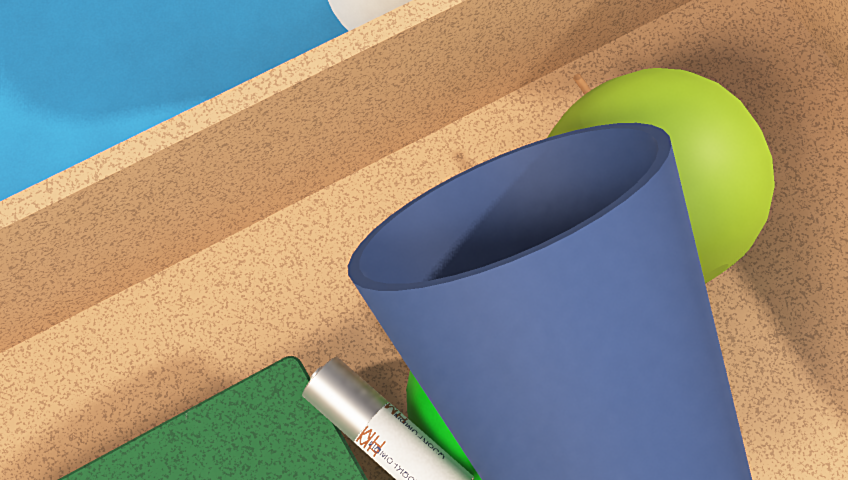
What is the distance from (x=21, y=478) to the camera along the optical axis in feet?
1.35

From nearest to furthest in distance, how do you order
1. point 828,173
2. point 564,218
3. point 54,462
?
1. point 564,218
2. point 54,462
3. point 828,173

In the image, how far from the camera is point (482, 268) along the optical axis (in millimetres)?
282

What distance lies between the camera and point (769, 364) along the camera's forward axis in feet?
1.39

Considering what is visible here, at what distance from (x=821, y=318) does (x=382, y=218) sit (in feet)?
0.46

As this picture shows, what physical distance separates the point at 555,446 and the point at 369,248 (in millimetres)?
67

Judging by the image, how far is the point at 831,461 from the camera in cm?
41.2

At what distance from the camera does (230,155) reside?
39.6 centimetres

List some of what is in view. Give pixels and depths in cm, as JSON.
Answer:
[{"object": "battery", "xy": [378, 426], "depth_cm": 36.6}]

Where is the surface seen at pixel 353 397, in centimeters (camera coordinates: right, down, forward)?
(-1.9, 4.2, 36.8)

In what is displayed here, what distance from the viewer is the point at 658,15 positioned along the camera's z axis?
1.541ft

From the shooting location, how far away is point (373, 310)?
1.015 ft

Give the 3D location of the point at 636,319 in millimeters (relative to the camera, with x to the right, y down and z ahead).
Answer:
(45, 17, 291)

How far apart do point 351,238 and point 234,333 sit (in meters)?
0.05

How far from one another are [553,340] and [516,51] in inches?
6.65

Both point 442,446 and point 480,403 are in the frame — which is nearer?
point 480,403

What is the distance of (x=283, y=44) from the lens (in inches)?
18.57

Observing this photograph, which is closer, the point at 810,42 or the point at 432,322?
the point at 432,322
